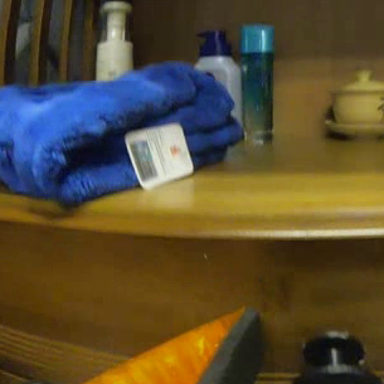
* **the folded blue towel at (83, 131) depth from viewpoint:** 197 mm
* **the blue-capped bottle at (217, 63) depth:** 448 mm
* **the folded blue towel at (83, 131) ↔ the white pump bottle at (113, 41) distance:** 307 mm
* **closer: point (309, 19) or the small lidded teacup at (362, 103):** The small lidded teacup at (362, 103)
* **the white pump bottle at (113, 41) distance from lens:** 453 mm
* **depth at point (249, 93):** 449 mm
